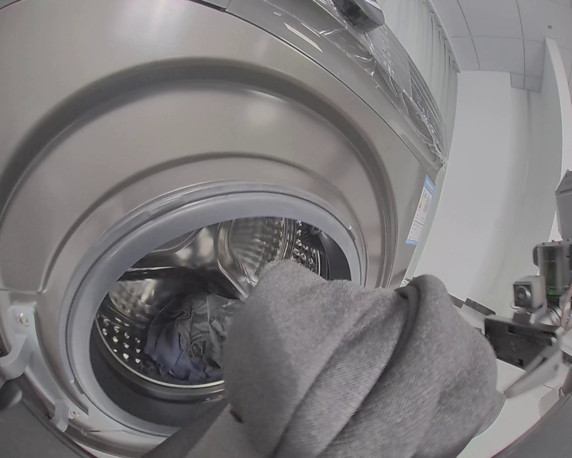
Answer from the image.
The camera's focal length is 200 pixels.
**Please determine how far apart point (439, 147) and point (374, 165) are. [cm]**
16.9

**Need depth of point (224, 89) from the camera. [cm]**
9.7

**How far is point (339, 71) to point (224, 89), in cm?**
8.5

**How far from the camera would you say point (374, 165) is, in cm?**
18.0

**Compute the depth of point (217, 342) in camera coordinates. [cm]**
28.2

